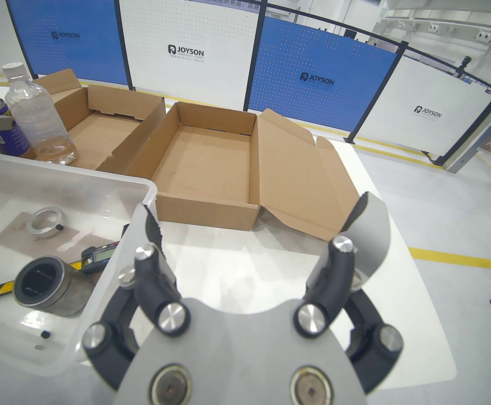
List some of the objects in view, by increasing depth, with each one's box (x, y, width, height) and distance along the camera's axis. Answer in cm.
- open cardboard box: [101, 102, 258, 138]; 41.4 cm
- open cardboard box: [34, 69, 132, 102]; 46.5 cm
- white partition panel: [120, 0, 138, 110]; 195.3 cm
- blue partition panel: [249, 17, 146, 114]; 199.2 cm
- white partition panel: [359, 57, 132, 98]; 202.3 cm

